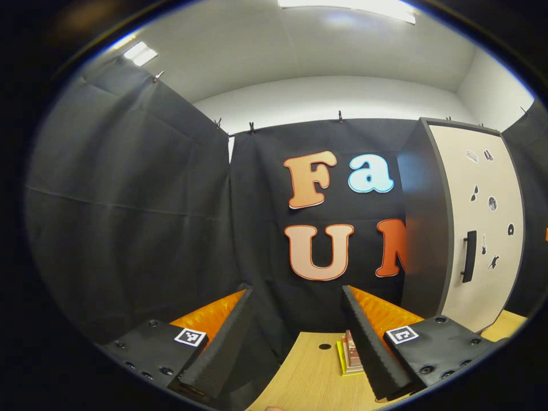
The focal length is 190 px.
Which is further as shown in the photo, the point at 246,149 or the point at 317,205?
the point at 246,149

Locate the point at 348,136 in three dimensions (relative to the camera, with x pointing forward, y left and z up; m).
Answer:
(0.915, -0.416, 0.457)

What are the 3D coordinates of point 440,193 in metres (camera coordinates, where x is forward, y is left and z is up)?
(0.310, -0.409, 0.036)

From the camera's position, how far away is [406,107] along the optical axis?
3.781ft

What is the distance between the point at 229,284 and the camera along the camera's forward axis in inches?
29.60

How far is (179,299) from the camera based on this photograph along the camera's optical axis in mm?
483

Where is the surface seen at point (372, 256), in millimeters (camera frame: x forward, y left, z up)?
(708, -439, -261)

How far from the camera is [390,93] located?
123.7cm

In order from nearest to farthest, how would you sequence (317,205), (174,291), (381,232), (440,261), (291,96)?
(440,261), (174,291), (381,232), (317,205), (291,96)

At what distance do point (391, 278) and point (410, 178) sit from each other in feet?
1.697

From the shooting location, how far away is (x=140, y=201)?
452 mm

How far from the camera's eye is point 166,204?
55.5 centimetres

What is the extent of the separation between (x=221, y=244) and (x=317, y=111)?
1.446 metres

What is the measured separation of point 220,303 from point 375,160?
0.973 m

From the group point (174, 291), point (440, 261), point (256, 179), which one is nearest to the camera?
point (440, 261)

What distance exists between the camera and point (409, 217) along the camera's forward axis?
1.790ft

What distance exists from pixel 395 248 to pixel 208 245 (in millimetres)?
820

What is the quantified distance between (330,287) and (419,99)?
213.0cm

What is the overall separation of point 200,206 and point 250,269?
0.426m

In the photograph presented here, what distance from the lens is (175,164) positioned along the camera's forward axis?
24.40 inches

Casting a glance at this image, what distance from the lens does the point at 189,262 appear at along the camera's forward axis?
1.939 ft

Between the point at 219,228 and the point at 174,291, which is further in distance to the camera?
the point at 219,228

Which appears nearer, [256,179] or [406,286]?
[406,286]
